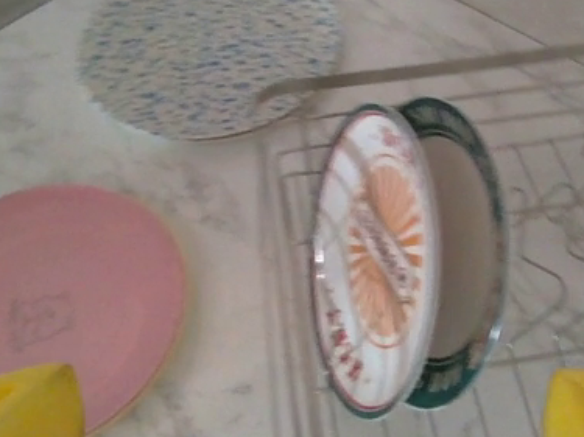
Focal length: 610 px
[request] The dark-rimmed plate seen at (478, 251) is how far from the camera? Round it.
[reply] 29 centimetres.
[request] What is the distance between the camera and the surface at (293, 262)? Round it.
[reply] 48 centimetres.
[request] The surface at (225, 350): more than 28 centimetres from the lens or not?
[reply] Yep.
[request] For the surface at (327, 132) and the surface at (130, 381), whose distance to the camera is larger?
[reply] The surface at (327, 132).
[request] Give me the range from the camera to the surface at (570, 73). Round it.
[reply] 56 centimetres.
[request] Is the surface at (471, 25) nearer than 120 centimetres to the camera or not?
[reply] Yep.
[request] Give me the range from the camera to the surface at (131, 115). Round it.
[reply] 54 centimetres.
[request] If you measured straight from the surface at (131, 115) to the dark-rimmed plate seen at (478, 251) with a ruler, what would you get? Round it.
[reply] 35 centimetres.
